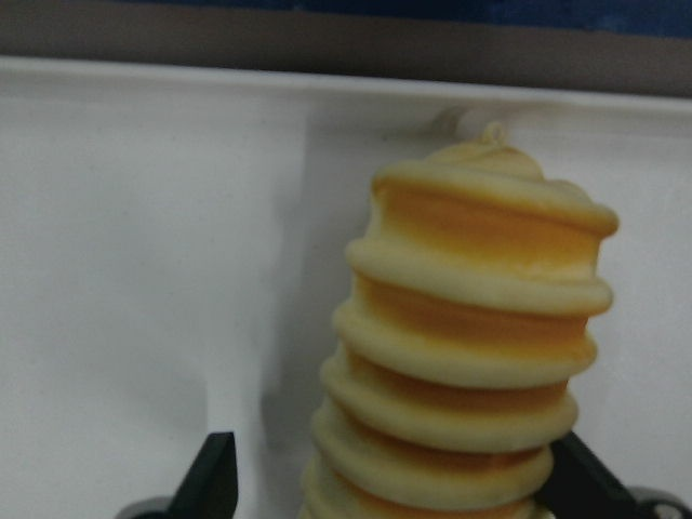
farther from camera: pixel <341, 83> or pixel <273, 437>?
Pixel <273, 437>

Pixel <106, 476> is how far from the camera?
15.7 cm

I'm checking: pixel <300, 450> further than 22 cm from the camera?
No

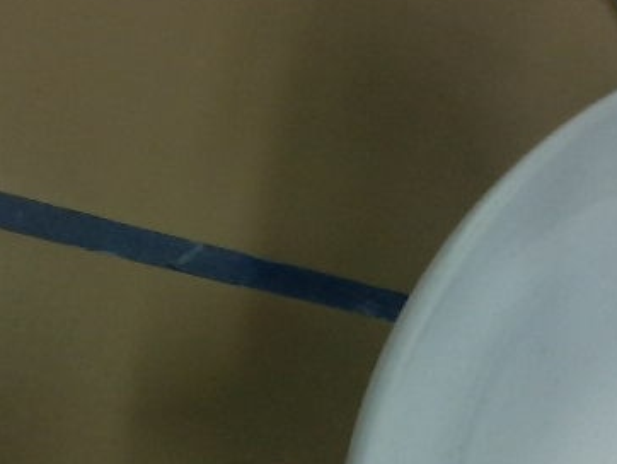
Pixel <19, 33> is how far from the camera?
21.2 cm

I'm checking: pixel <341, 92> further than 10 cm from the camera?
Yes

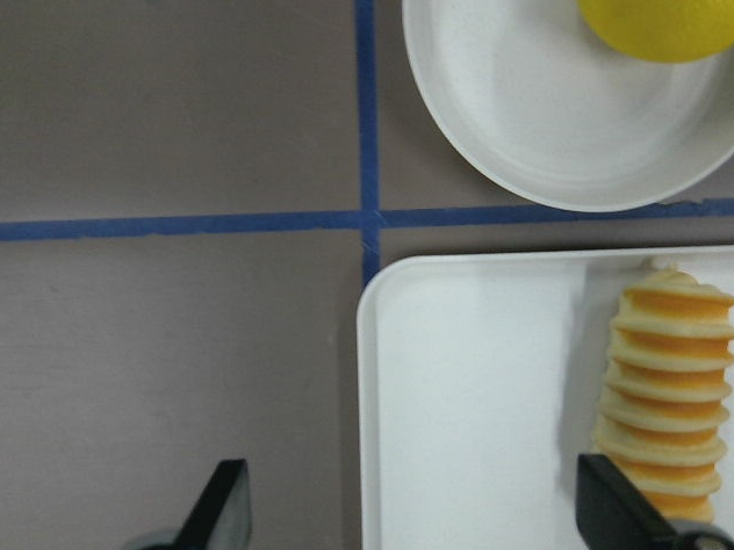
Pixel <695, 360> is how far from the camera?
26.4 cm

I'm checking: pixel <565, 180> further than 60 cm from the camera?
No

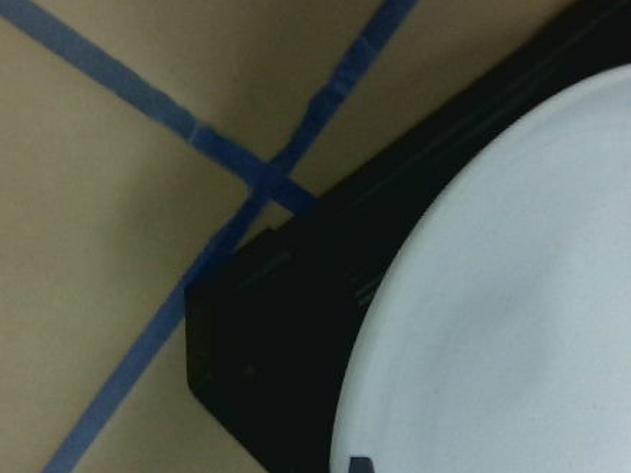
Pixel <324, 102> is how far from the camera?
22.6 cm

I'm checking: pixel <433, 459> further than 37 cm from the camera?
No

